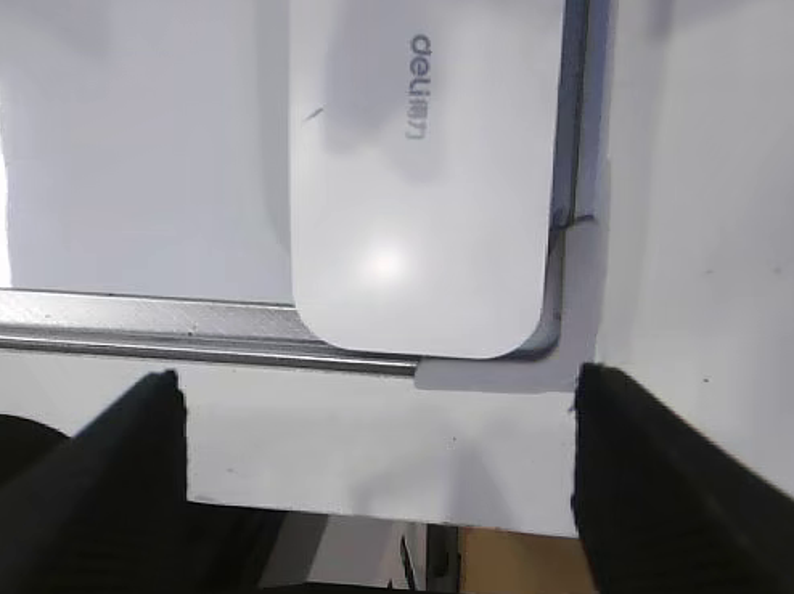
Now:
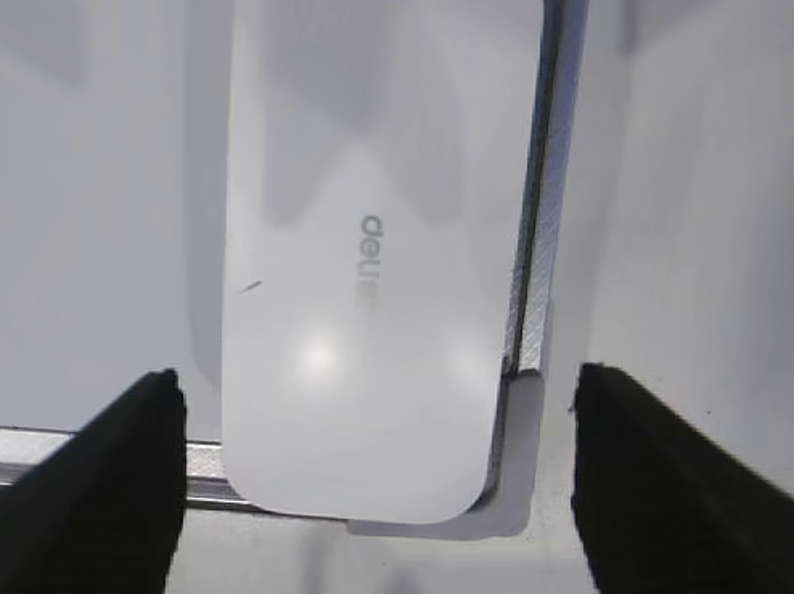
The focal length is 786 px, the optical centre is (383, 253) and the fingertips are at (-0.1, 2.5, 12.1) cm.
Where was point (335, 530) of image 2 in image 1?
[404, 388]
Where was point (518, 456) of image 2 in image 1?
[579, 308]
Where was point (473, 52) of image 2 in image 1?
out of view
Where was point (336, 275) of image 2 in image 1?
[389, 96]
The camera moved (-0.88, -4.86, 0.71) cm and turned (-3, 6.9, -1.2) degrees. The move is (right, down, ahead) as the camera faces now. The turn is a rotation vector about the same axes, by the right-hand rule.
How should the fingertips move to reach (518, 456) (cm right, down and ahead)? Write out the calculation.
Same point in image 1: (579, 308)
Lens distortion: small
With the camera's turn undone = (579, 308) rotated by (3, -6.9, 1.2) degrees = (480, 269)
Disparity in y = 269 - 456 = -187 px
Pixels from centre = 269 - 253 = 16 px
Depth = (focal length * move down - pixels from centre * move ahead) / disparity = (786 * (-4.86) - 16 * 0.71) / (-187) = (-3819.96 - 11.36) / (-187) = -3831.32 / (-187) = 20.5 cm
Right of the camera = (x - centre x) * depth / focal length = (518 - 383) * 20.5 / 786 = 3.5 cm
Down from the camera = (y - centre y) * depth / focal length = (456 - 253) * 20.5 / 786 = 5.3 cm
Offset = (right, down, depth) - fingertips = (3.5, 5.3, 20.5) - (-0.1, 2.5, 12.1) = (3.6, 2.8, 8.4) cm
Between the fingers? no
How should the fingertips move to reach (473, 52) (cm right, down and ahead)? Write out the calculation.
Same point in image 1: out of view, so can't triangulate
Depth by eye ≈ 15.5 cm
Right of the camera = (x - centre x) * depth / focal length = (473 - 383) * 15.5 / 786 = 1.8 cm
Down from the camera = (y - centre y) * depth / focal length = (52 - 253) * 15.5 / 786 = -4.0 cm
Offset = (right, down, depth) - fingertips = (1.8, -4.0, 15.5) - (-0.1, 2.5, 12.1) = (1.9, -6.5, 3.4) cm
Between the fingers? no
